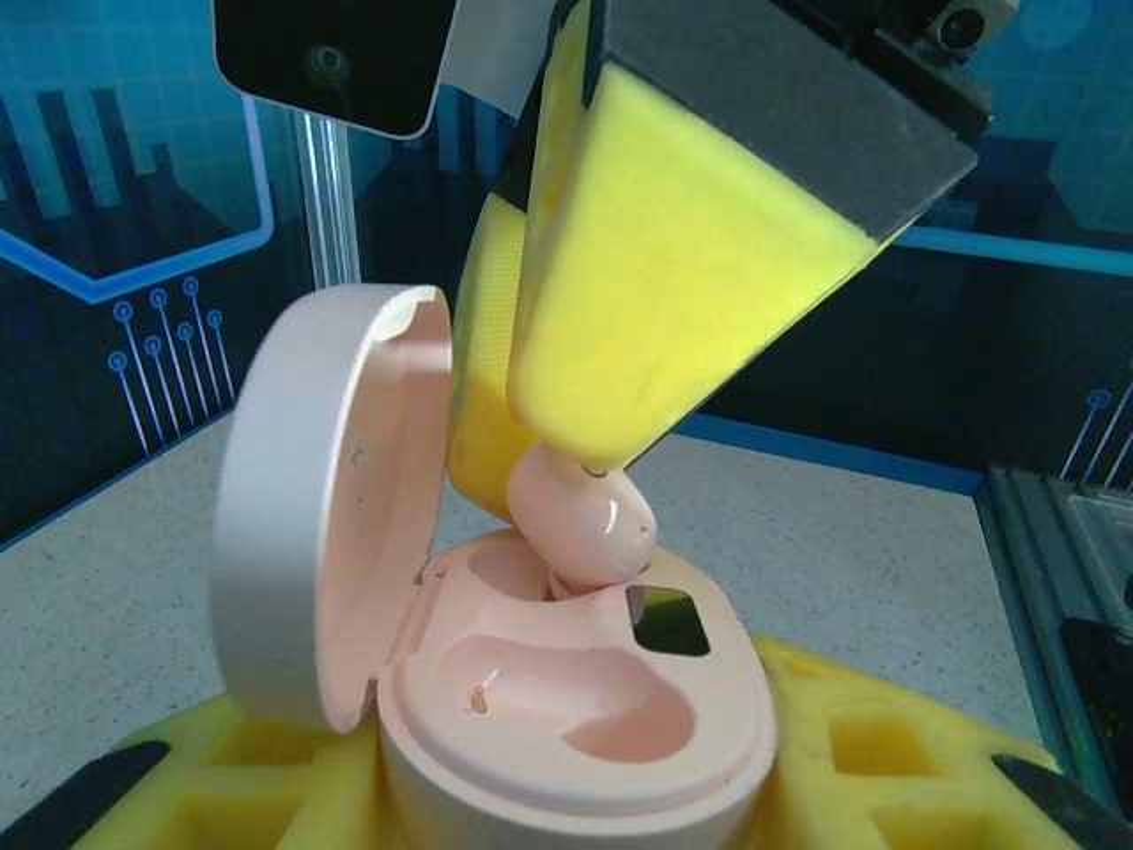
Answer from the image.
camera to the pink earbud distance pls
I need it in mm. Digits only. 82
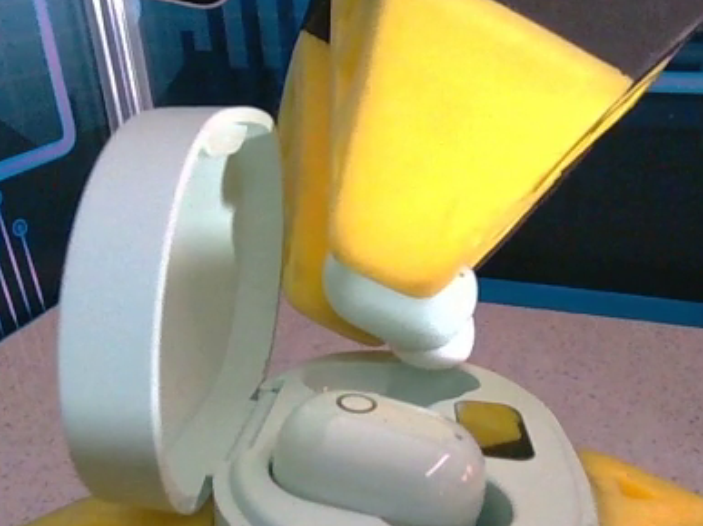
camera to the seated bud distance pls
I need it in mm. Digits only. 64
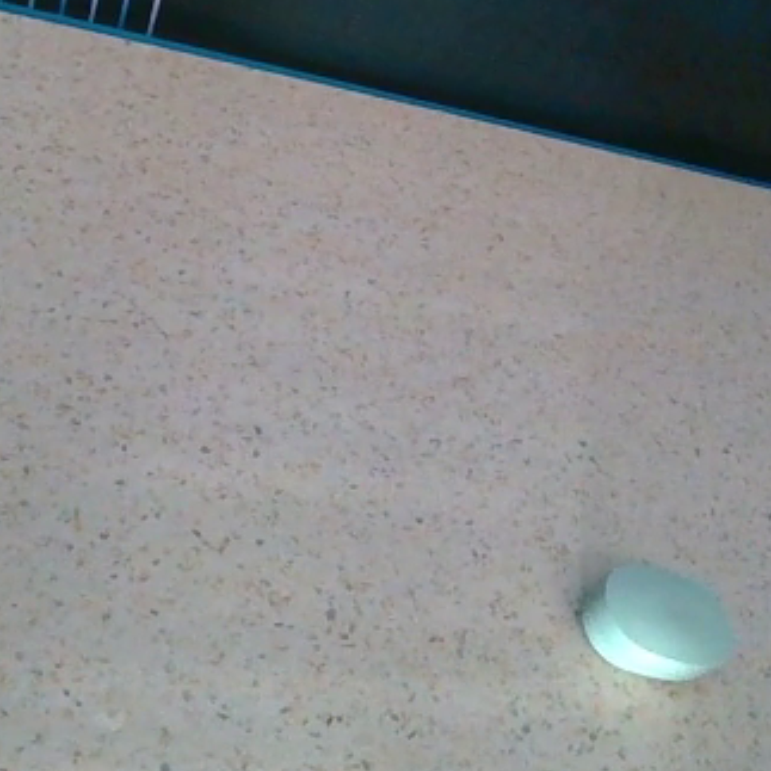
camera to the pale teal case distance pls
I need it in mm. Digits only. 375
